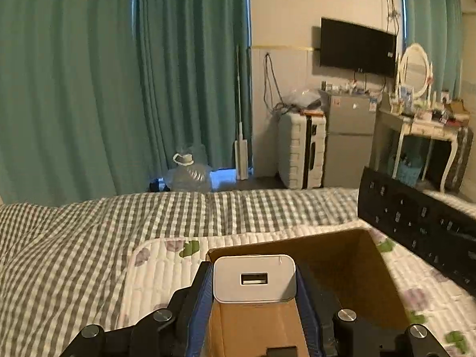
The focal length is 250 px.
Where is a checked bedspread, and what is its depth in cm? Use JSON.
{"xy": [42, 253], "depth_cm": 32.4}
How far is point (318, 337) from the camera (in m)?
0.072
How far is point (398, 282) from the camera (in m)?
0.355
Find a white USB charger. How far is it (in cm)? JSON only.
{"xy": [255, 279], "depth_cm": 11.8}
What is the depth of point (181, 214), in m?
0.501
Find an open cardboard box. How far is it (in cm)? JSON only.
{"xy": [347, 253], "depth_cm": 34.9}
